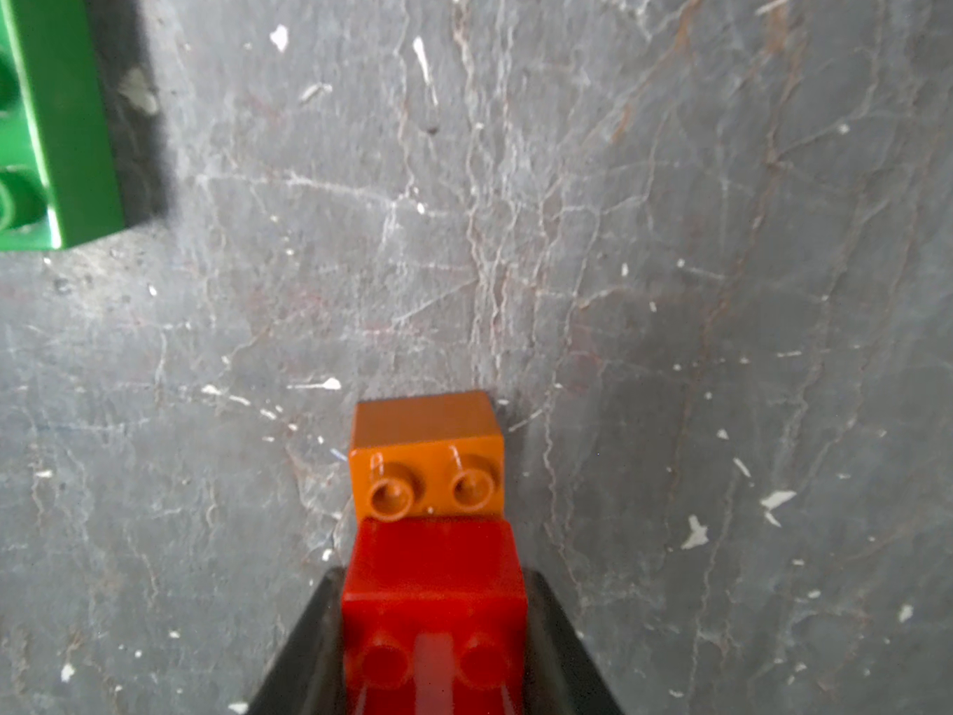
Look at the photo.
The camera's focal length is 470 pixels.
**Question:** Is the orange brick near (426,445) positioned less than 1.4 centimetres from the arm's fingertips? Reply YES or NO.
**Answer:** NO

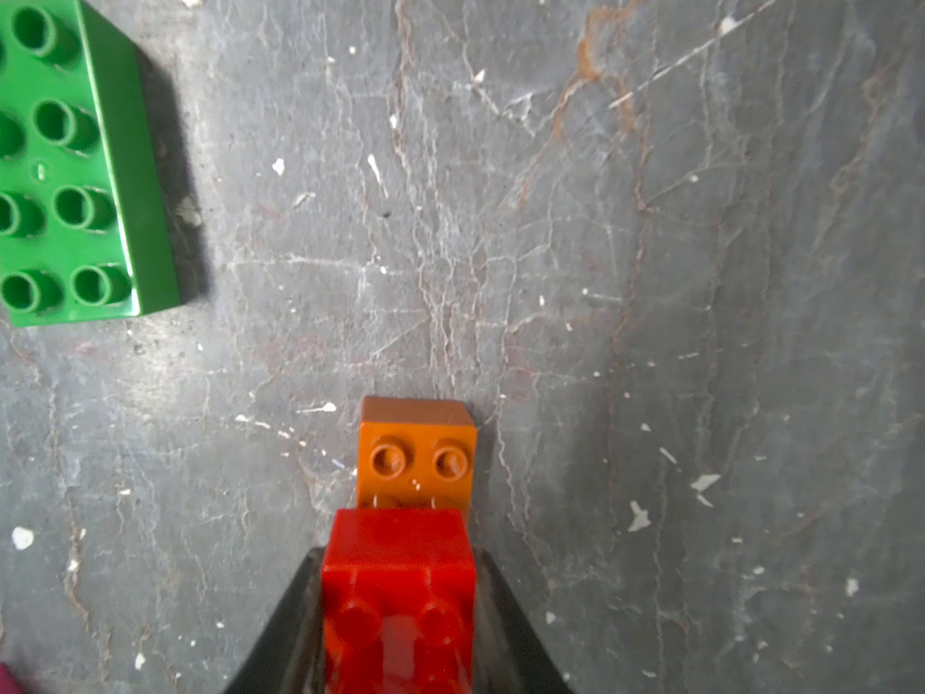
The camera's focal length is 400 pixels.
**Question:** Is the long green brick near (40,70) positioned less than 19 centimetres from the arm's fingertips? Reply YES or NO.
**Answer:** YES

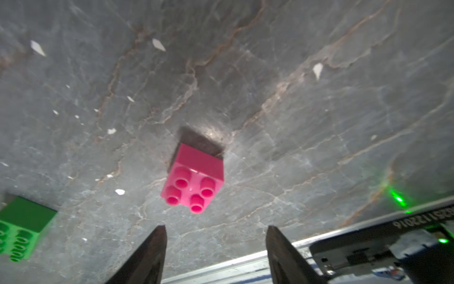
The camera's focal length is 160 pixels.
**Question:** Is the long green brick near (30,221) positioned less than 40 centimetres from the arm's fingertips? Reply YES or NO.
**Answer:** YES

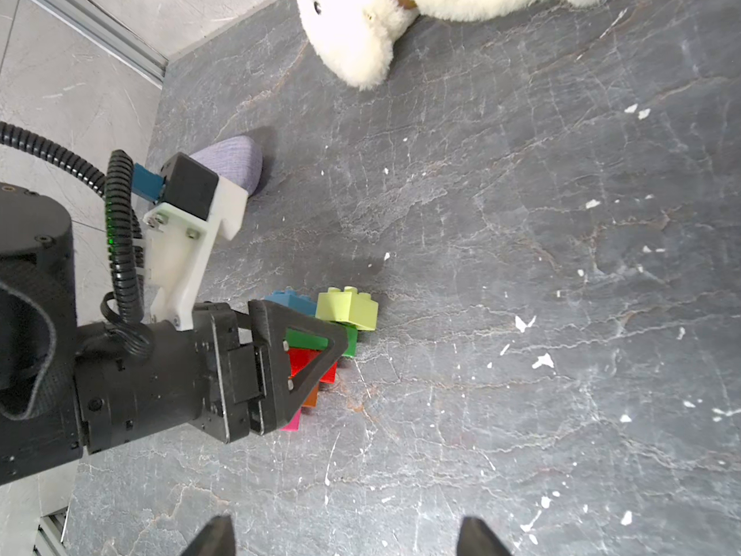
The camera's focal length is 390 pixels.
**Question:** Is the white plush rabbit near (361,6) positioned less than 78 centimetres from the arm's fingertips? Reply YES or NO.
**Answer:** YES

